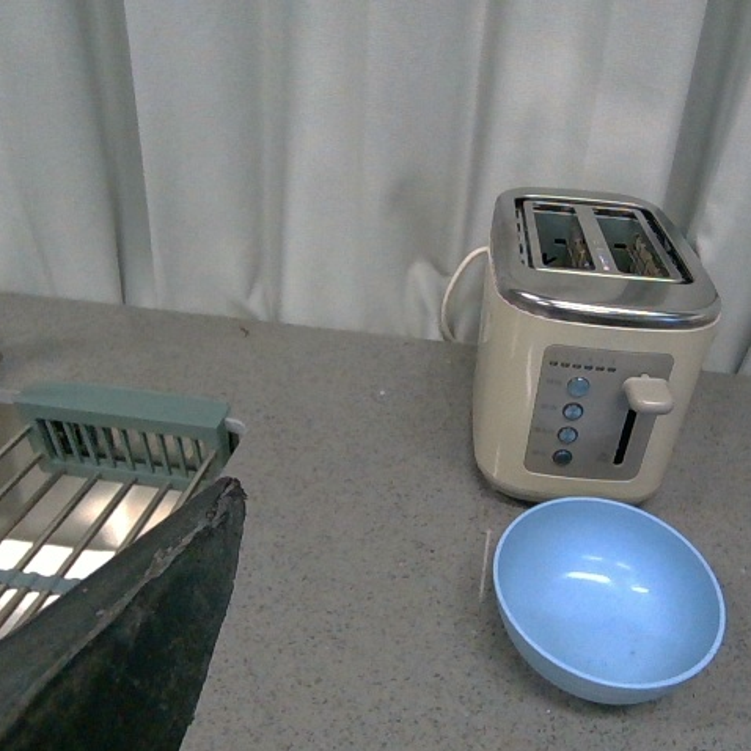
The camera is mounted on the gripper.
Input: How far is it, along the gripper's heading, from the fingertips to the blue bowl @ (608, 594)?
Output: Approximately 0.215 meters.
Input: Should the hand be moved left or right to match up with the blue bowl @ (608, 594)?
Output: Right.
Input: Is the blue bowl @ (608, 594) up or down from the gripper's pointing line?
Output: Down.
